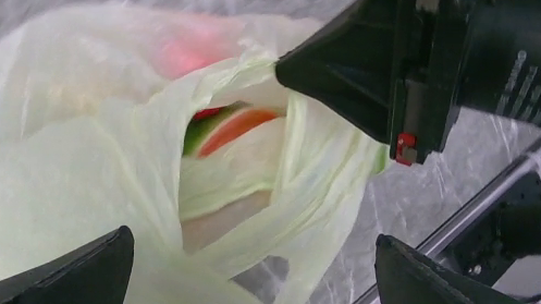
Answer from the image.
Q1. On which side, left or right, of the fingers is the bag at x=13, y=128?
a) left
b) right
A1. a

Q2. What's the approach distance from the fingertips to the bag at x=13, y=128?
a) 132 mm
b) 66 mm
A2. a

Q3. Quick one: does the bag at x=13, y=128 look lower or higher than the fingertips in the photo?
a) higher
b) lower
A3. a

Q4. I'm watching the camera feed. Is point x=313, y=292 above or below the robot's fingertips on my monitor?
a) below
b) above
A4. a

